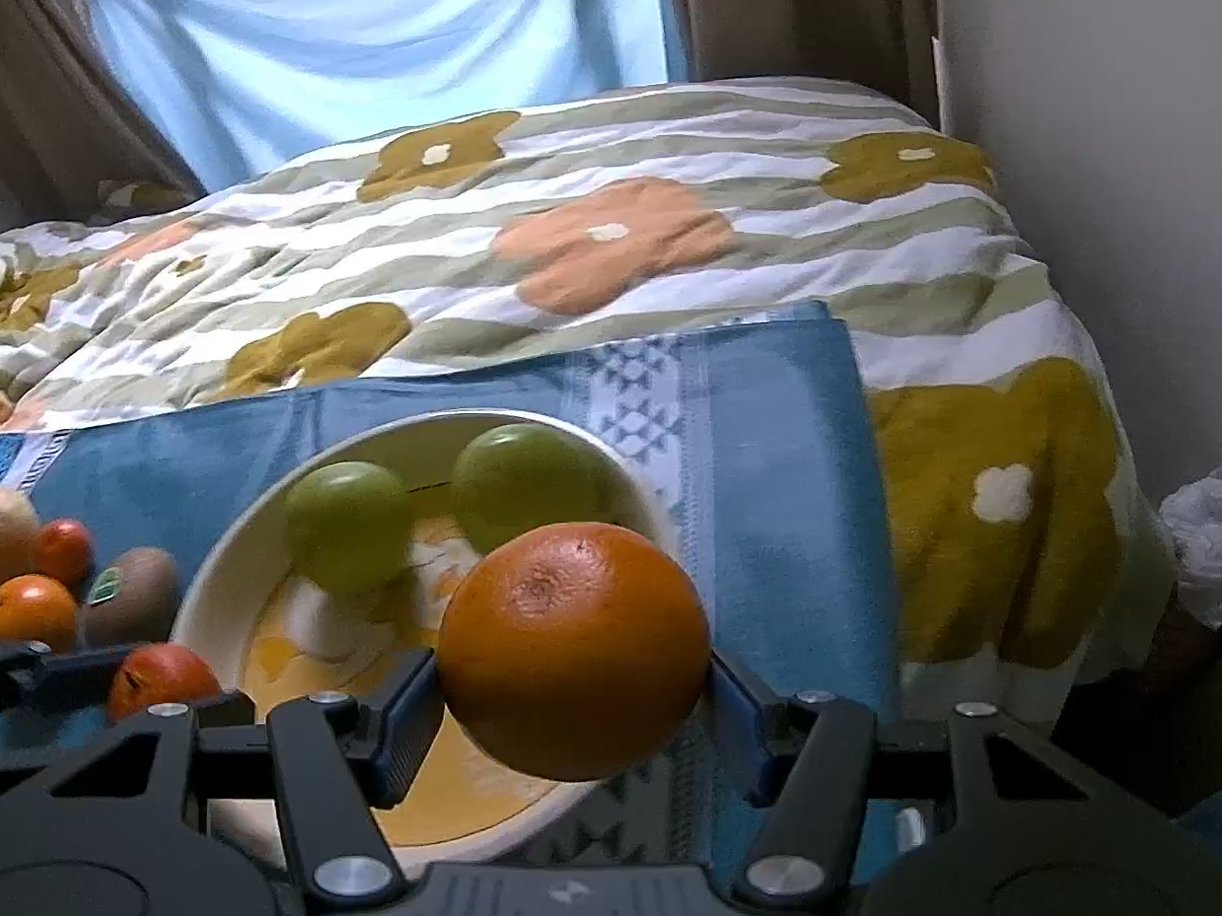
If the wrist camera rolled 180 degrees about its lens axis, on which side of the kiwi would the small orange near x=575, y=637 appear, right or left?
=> Left
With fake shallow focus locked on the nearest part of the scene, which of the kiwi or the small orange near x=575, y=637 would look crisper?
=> The small orange
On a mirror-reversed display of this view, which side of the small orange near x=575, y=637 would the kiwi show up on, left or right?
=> Right
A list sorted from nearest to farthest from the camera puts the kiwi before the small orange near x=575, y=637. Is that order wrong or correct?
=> Wrong
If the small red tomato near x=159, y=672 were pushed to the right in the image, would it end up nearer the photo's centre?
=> Yes
